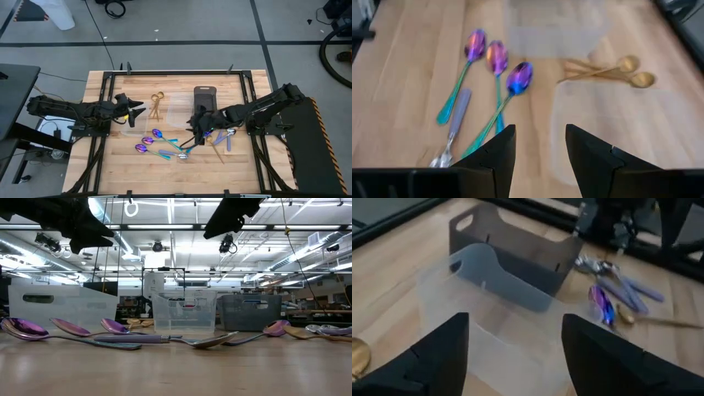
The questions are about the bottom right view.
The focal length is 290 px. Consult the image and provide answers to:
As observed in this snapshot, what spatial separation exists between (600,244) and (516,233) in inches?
9.81

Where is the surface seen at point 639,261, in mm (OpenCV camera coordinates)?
(250, -82, 690)

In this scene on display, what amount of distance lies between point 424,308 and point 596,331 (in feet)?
1.11

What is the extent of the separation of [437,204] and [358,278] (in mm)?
312

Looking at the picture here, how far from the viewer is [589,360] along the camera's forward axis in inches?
3.43

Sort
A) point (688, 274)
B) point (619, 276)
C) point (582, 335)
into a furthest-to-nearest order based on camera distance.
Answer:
point (688, 274)
point (619, 276)
point (582, 335)

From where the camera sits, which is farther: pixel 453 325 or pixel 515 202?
pixel 515 202

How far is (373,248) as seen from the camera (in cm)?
45.7

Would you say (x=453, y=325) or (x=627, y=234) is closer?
(x=453, y=325)

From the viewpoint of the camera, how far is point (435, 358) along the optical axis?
68 millimetres

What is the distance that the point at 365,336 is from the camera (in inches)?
12.95

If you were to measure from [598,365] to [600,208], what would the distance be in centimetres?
64.1

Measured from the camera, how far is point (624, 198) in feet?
2.06

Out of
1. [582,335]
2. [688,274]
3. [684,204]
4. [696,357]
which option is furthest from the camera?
[688,274]

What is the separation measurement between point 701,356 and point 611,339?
1.537ft

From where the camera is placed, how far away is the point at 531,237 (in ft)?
1.76

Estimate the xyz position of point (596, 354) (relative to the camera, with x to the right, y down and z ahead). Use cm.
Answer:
(1.8, 1.5, 8.3)

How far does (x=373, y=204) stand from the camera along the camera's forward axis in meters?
2.26

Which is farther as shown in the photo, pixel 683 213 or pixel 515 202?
pixel 515 202

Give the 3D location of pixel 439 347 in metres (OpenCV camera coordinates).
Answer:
(-0.023, 0.013, 0.074)

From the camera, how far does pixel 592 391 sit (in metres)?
0.09

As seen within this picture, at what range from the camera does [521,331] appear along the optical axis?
411 millimetres

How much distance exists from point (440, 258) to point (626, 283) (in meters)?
0.36
